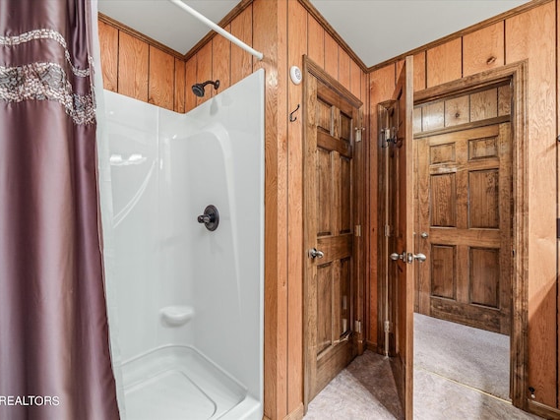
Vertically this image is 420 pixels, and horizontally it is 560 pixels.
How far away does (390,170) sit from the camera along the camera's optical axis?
2007 mm

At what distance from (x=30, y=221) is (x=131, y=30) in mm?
1765

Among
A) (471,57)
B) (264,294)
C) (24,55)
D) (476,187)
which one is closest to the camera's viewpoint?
(24,55)

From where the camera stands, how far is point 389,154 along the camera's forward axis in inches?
79.0

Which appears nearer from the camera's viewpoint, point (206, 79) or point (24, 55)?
point (24, 55)

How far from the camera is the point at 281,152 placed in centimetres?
137

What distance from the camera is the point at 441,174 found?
2.78m

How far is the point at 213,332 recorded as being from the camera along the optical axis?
1.72 meters

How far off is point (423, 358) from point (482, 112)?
96.2 inches

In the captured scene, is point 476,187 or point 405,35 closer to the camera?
point 405,35

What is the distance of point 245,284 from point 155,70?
1763mm

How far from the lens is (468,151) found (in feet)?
8.56

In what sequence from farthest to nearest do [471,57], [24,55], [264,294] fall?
[471,57]
[264,294]
[24,55]

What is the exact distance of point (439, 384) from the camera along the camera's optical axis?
1.74 metres

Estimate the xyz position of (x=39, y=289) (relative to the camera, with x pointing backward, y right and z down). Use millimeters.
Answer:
(-642, -602, 200)

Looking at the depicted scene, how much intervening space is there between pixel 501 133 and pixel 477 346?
2032 mm

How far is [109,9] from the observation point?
1590mm

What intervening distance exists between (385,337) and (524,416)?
2.78 ft

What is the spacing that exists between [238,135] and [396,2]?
1231mm

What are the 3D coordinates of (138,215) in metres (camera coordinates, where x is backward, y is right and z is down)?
(-1.80, -1.01, 0.04)

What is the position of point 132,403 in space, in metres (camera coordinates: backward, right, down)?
(-1.50, -0.87, 1.15)

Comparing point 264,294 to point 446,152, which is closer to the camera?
point 264,294

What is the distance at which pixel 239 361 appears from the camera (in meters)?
1.51
